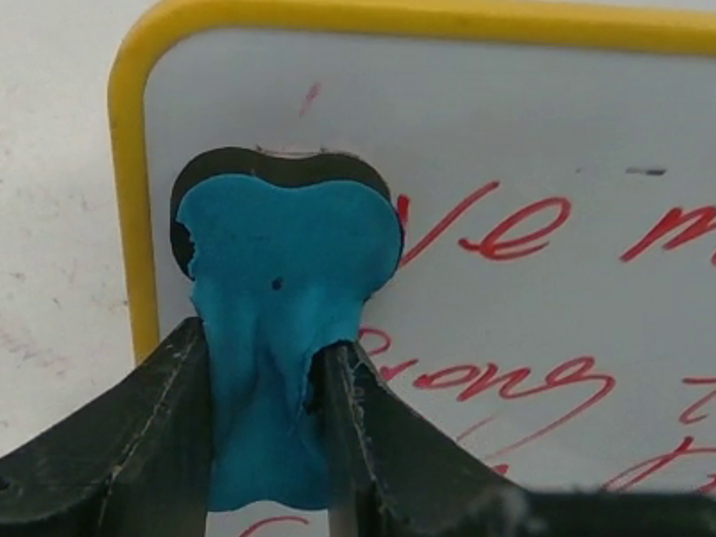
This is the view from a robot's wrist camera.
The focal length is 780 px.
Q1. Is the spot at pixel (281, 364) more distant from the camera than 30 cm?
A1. nope

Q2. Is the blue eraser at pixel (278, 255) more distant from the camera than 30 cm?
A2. nope

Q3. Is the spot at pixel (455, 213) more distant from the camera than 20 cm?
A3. nope

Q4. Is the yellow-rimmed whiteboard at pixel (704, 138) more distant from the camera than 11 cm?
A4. yep

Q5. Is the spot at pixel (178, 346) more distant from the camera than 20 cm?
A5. nope

